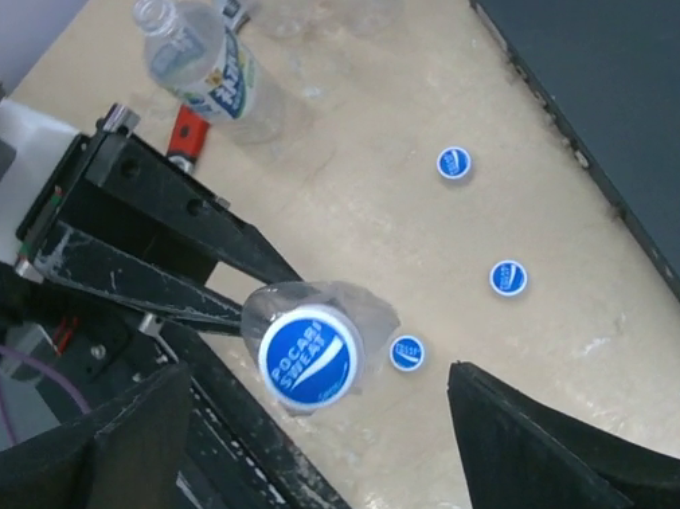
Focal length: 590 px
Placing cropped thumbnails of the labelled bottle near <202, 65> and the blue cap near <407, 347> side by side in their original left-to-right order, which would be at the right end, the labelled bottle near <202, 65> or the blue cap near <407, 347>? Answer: The blue cap.
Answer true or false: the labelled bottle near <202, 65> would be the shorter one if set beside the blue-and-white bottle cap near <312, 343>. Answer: False.
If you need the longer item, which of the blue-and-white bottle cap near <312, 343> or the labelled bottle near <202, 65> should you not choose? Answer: The blue-and-white bottle cap.
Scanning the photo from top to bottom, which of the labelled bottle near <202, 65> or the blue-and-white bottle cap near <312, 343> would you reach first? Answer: The labelled bottle.
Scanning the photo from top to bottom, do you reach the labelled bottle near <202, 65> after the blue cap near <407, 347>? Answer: No.
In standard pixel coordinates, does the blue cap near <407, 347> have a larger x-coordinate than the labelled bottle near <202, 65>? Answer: Yes.
